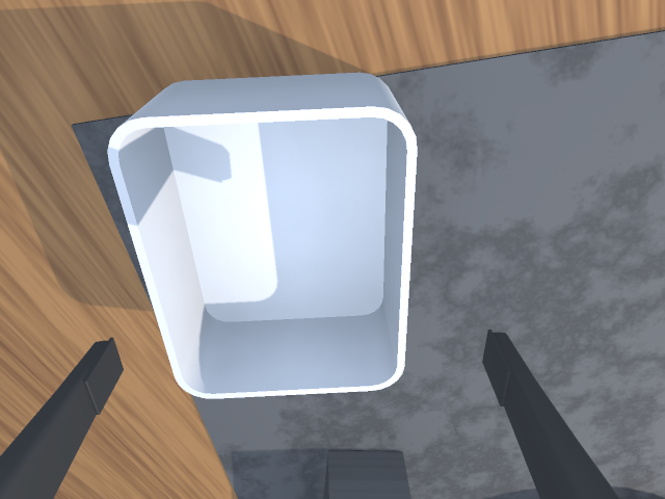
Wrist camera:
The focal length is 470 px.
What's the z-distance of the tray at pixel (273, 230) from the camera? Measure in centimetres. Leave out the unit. 18.6
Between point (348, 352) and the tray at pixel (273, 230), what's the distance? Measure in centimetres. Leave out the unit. 5.9
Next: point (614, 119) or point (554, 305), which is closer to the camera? point (614, 119)
